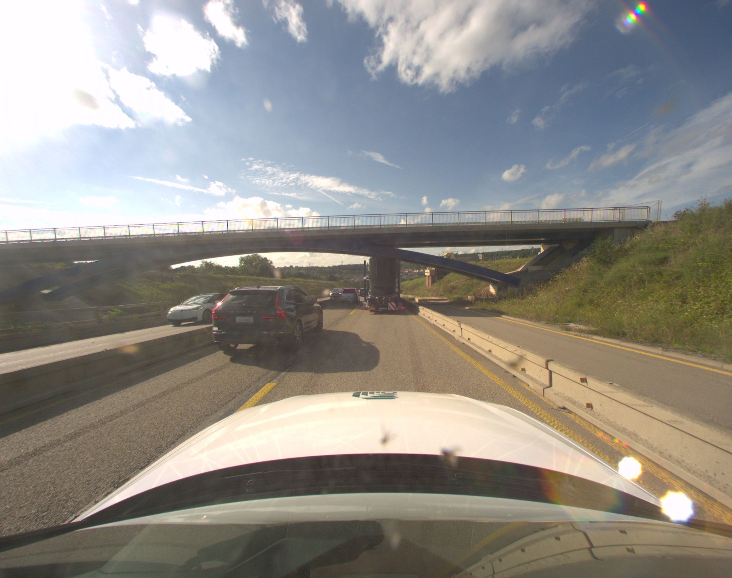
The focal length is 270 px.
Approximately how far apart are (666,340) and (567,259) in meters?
25.9

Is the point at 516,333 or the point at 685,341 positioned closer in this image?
the point at 685,341

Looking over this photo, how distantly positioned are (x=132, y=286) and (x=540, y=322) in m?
66.9

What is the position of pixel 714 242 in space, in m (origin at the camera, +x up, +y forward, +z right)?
(1.60, 9.99, 12.55)

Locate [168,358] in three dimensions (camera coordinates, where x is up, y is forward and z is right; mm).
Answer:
(-1537, 5993, -4440)

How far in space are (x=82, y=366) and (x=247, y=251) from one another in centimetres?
3228

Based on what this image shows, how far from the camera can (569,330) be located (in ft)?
30.8

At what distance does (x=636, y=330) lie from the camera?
290 inches

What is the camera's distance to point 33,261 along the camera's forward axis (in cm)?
3517

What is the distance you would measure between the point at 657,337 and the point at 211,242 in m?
32.9

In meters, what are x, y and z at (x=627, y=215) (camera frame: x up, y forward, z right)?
(6.57, 25.32, 23.67)

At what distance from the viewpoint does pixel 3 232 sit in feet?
89.6

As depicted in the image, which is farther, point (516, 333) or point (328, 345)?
point (516, 333)

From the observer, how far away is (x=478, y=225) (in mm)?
25631

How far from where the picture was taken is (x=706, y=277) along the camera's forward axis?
28.6 feet

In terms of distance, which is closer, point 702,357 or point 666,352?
point 702,357

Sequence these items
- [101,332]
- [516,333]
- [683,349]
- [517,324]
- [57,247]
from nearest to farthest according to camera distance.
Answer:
[683,349] < [516,333] < [517,324] < [101,332] < [57,247]

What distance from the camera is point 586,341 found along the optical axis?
24.1 feet

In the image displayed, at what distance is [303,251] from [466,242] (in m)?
20.0

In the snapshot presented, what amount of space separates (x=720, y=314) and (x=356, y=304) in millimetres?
21477

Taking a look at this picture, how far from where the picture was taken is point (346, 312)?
668 inches

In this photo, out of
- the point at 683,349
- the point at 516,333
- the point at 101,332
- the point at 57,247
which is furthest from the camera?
the point at 57,247

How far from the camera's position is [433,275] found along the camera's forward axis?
59.4 meters
